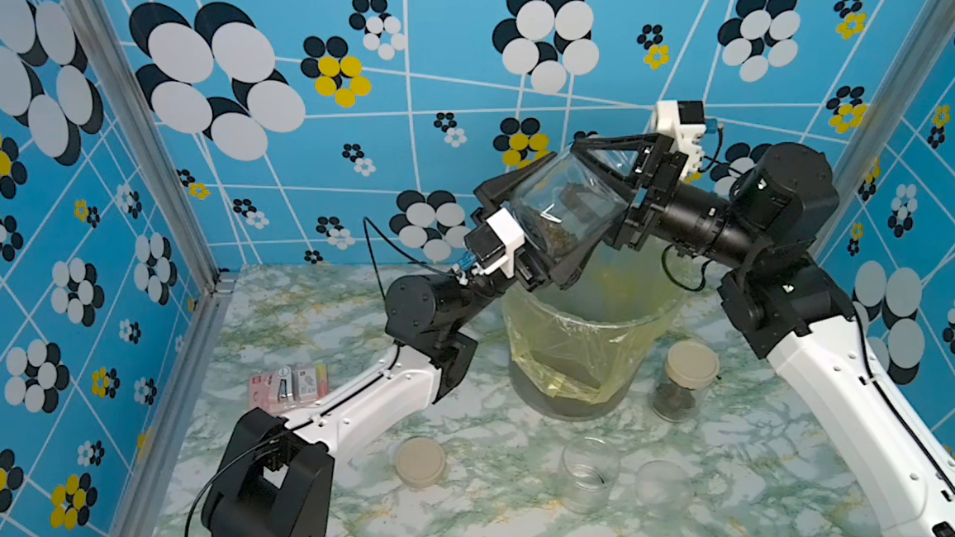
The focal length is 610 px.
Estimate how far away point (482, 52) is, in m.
0.929
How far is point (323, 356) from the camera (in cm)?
110.9
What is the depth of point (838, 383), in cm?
48.1
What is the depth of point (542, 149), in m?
1.063
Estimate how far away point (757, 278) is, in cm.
53.0
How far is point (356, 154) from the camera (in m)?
1.065
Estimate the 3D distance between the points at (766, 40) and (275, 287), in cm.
94.9
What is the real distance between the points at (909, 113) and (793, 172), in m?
0.652
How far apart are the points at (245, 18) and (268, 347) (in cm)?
54.0
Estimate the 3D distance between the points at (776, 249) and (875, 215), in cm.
67.5
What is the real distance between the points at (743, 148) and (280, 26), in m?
0.779
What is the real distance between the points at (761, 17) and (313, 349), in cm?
89.1
